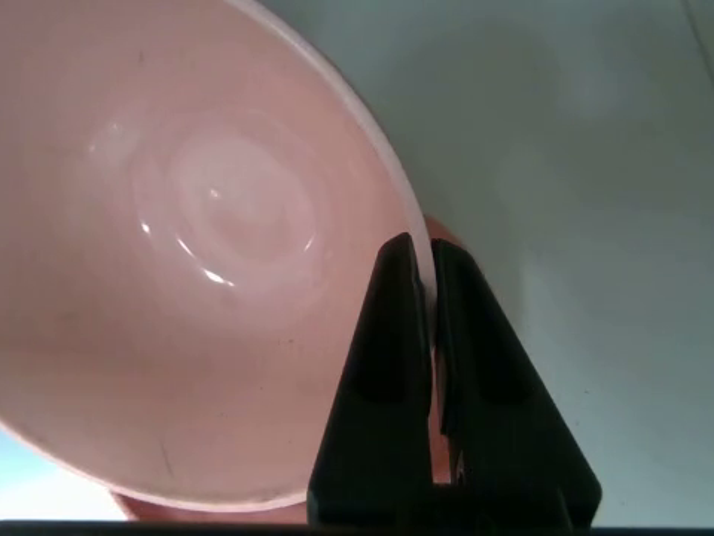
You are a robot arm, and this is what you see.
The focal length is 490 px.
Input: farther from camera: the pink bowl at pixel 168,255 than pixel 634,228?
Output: no
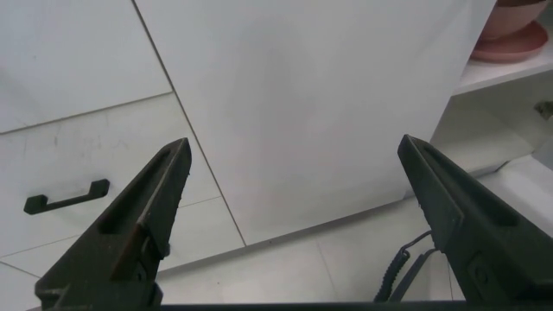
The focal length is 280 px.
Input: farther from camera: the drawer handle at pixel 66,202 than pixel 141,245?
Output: yes
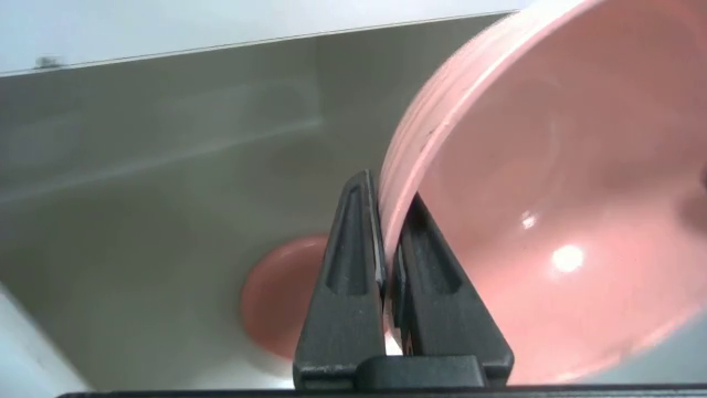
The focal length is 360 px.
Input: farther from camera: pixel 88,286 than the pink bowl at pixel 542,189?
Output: yes
